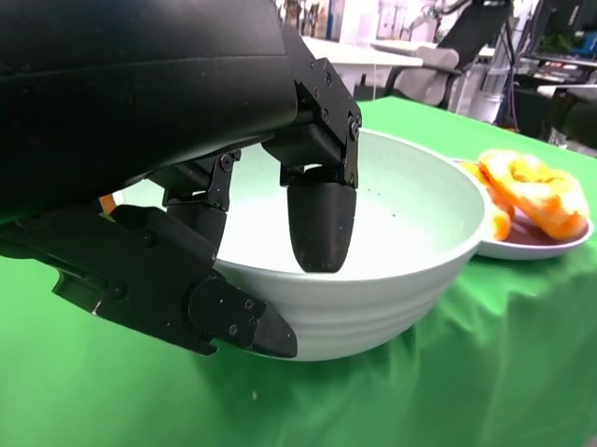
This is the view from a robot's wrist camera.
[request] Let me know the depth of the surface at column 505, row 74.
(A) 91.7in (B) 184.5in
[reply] (A)
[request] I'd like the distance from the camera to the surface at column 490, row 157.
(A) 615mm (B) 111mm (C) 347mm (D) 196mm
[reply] (C)
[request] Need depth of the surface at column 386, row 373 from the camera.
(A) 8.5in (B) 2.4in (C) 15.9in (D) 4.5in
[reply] (A)
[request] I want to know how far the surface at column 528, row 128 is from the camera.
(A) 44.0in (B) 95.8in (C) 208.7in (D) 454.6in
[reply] (B)
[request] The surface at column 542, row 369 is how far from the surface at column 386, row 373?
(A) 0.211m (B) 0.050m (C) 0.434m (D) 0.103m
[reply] (A)
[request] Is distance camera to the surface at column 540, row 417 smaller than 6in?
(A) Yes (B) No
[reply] (B)
